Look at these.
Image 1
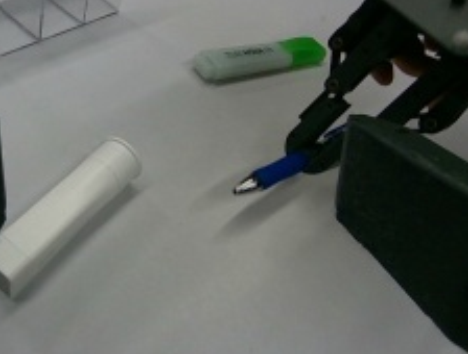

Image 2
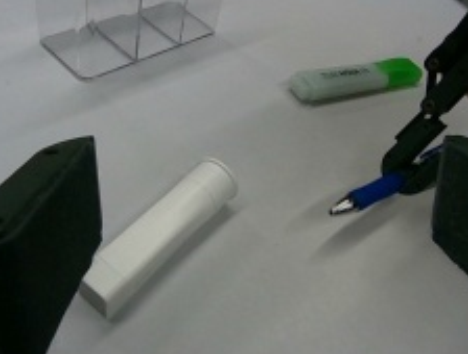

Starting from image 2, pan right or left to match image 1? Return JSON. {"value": "right"}
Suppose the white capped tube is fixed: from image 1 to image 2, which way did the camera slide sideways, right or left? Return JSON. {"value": "left"}
